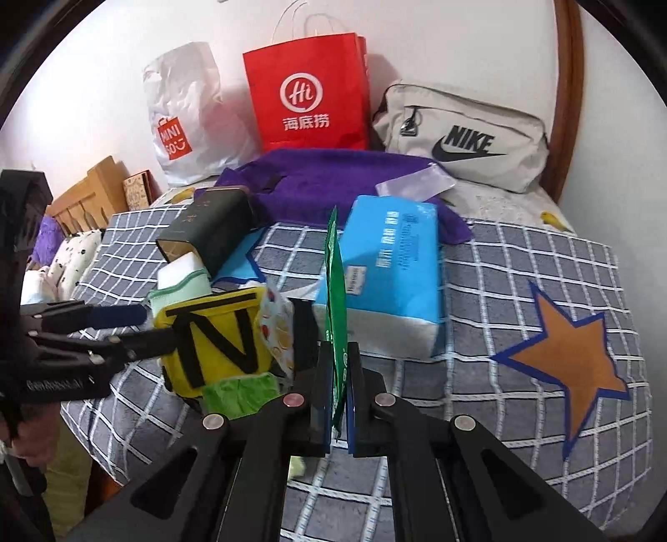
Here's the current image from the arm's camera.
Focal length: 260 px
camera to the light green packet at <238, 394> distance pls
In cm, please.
15.0
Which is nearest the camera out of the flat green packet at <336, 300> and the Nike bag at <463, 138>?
flat green packet
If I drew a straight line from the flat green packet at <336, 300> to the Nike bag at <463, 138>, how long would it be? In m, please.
0.415
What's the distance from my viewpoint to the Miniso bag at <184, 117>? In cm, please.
35.8
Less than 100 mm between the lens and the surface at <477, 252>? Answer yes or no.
No.
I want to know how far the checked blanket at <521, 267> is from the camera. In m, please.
0.250
